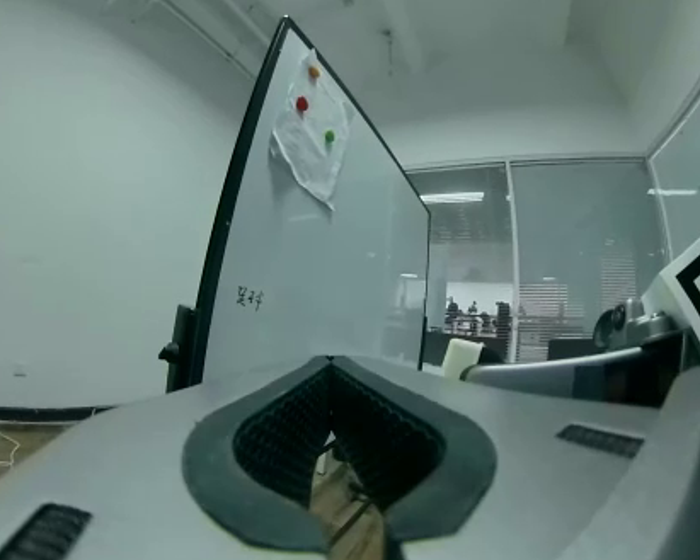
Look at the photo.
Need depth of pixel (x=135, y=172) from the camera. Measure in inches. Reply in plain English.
Measured from the camera, pixel (x=135, y=172) is 50.5 in away.

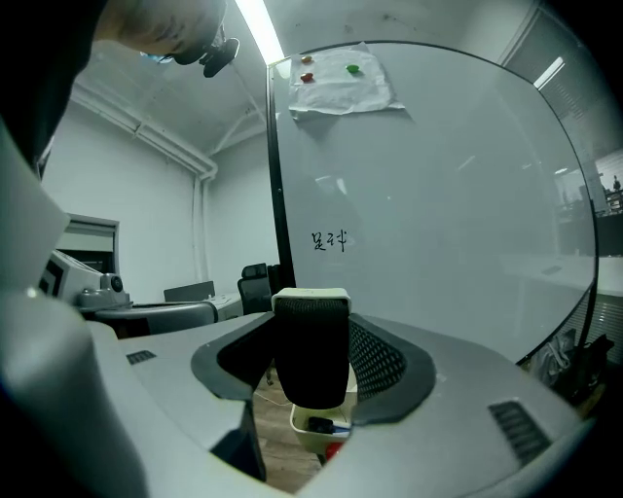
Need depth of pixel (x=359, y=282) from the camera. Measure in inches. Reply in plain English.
Measured from the camera, pixel (x=359, y=282) is 7.0 in away.

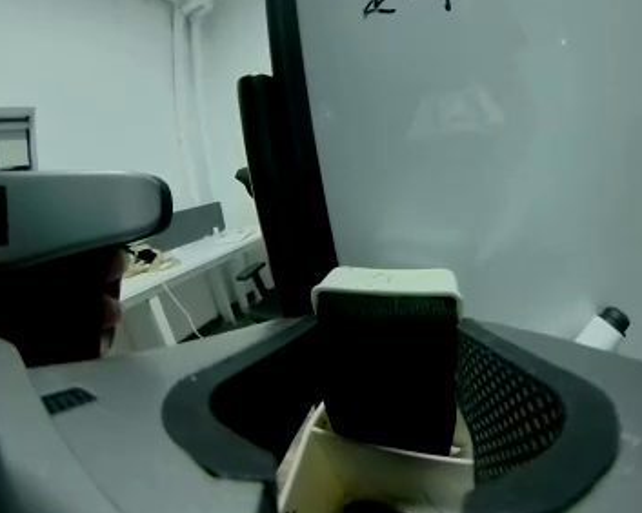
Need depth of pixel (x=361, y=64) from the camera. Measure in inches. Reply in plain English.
Measured from the camera, pixel (x=361, y=64) is 3.8 in away.

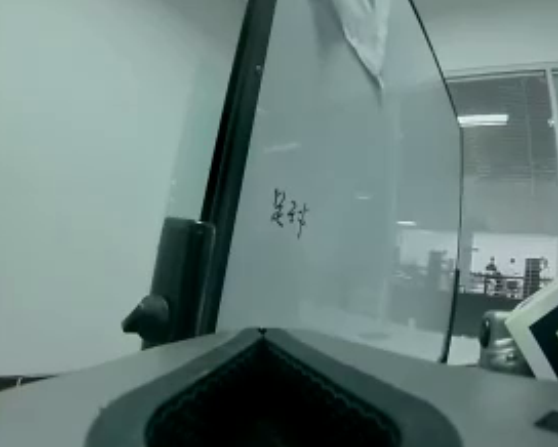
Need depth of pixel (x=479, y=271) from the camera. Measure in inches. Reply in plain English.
Measured from the camera, pixel (x=479, y=271) is 62.2 in away.

